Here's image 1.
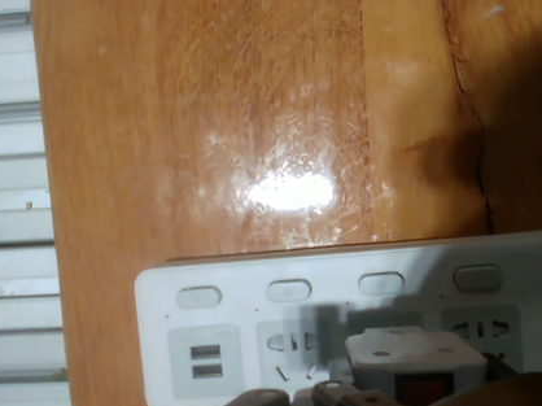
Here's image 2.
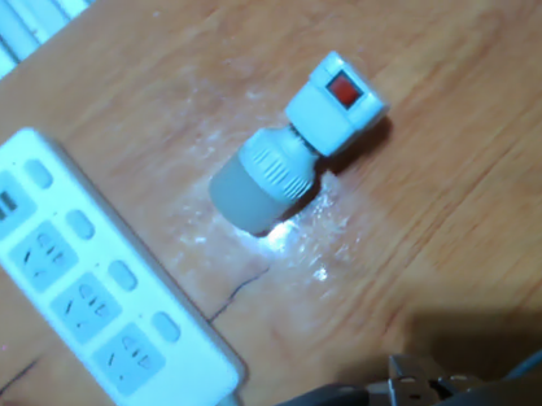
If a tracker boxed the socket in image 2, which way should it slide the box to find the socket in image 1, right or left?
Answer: right
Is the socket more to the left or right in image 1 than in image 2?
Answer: right
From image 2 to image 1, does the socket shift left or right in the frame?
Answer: right
